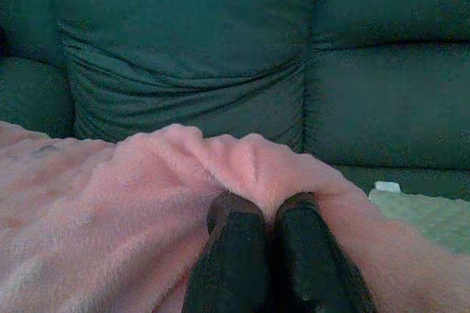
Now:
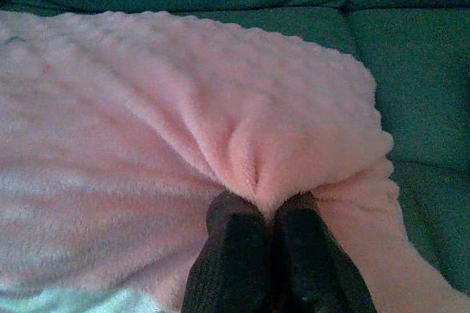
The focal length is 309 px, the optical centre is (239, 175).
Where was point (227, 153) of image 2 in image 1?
moved
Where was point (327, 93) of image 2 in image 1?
hidden
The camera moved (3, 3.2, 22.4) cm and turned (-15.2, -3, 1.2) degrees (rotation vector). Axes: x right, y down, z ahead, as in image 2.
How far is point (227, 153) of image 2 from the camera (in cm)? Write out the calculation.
In image 1: it moved, so can't triangulate
Estimated depth ≈ 9.3 cm
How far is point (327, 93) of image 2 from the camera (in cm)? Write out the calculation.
In image 1: hidden, so can't triangulate
Estimated depth ≈ 15.7 cm
